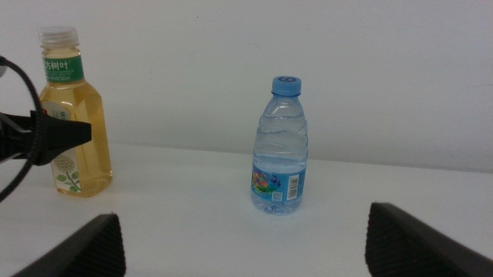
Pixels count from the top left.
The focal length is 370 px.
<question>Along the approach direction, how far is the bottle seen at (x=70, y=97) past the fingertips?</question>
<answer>~12.6 in.</answer>
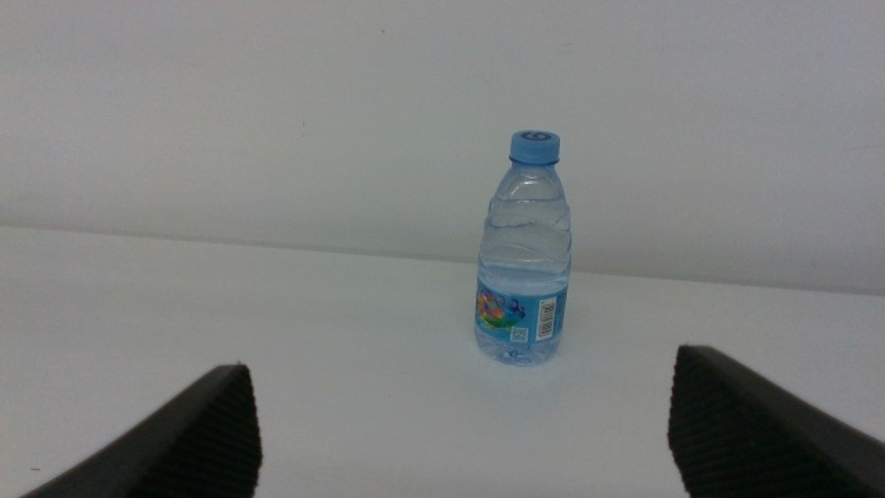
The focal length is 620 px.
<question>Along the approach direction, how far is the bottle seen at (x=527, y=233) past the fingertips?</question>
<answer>~12.6 in.</answer>
